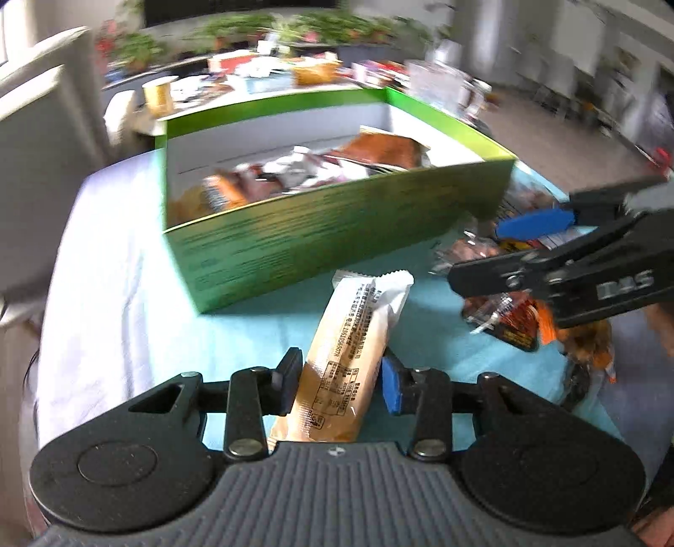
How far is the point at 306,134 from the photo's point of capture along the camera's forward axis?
0.35 metres

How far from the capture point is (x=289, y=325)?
18.8 cm

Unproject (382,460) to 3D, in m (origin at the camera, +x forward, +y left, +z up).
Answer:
(0.056, -0.009, -0.036)

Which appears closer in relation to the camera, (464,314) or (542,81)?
(464,314)

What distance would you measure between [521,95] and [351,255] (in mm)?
4918

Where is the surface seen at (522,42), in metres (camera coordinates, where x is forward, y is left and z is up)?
(2.850, -2.605, 3.360)

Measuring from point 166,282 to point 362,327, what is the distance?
0.485 ft

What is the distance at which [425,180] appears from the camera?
7.84 inches

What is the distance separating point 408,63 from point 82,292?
465mm

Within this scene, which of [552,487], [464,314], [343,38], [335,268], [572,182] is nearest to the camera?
[552,487]

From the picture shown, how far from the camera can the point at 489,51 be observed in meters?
2.98

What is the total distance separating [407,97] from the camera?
0.33 metres

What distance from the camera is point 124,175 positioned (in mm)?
316

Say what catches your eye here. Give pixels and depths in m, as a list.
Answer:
- long tan snack bar (350,358): 0.143 m
- green box (329,240): 0.200 m

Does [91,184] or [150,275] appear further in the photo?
[91,184]

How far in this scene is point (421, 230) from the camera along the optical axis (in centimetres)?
23.7

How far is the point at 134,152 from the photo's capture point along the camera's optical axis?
25.50 inches

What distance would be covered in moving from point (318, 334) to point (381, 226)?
0.10 metres
